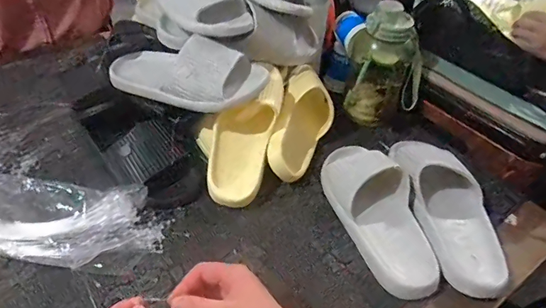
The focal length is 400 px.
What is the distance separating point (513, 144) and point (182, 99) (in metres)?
0.532

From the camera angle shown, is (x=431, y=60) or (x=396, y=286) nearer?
(x=396, y=286)

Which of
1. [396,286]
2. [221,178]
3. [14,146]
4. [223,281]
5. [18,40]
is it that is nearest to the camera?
[223,281]

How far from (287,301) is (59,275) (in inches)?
11.54

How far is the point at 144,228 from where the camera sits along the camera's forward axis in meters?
0.566

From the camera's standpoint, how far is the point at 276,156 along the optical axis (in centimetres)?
62.3

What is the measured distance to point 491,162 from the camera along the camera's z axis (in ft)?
2.283

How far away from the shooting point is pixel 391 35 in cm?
67.5

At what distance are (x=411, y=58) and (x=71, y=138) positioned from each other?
0.615 m

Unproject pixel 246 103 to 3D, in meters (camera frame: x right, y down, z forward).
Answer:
(-0.040, -0.077, 0.609)

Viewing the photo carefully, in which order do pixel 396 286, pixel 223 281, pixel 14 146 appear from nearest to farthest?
pixel 223 281 → pixel 396 286 → pixel 14 146

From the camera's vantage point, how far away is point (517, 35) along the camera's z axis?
72.6 centimetres

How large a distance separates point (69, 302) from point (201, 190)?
0.230m

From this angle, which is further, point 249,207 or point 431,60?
point 431,60

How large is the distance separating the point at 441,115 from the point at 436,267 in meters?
0.311

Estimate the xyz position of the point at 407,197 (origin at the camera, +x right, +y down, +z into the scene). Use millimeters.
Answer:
(196, 63, 583)

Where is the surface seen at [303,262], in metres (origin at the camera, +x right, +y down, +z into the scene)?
(0.041, 0.149, 0.550)

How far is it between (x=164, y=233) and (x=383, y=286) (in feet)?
1.007

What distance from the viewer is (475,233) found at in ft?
1.866

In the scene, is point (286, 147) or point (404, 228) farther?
point (286, 147)

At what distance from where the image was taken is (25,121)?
2.405ft

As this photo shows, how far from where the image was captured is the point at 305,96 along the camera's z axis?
0.664 metres

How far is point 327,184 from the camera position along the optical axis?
2.081 feet
